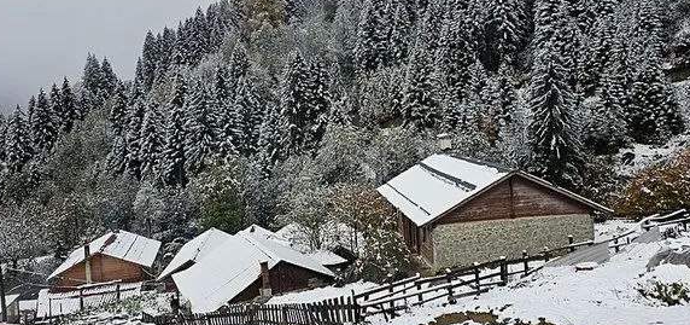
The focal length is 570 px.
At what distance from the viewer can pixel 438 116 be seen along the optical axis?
55.1 metres

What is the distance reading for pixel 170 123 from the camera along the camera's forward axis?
207 ft

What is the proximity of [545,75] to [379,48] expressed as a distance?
34.2 meters

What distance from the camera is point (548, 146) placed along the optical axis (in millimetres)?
41067

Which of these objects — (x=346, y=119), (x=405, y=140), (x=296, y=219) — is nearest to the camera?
(x=296, y=219)

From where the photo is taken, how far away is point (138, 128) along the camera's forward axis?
69.6 metres

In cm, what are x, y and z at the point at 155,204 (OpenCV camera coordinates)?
(-1939, 431, 5747)

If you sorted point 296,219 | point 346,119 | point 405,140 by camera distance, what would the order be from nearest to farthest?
1. point 296,219
2. point 405,140
3. point 346,119

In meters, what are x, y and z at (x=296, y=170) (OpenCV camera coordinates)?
(-4.58, 0.79, 53.00)

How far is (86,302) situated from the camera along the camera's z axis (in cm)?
4052

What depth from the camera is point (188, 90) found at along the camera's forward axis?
223 ft

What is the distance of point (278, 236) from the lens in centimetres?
4388

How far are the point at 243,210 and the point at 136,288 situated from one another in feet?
40.7

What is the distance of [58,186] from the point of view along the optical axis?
232ft

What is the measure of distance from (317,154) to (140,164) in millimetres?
25445

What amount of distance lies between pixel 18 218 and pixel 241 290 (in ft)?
145

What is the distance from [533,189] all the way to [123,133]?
59908 mm

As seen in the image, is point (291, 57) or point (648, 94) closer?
point (648, 94)

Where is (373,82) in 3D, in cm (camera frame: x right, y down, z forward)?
(329, -931, 6639)

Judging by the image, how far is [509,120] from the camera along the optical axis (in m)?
52.7

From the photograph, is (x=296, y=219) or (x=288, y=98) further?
(x=288, y=98)

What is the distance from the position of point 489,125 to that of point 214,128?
29.0m
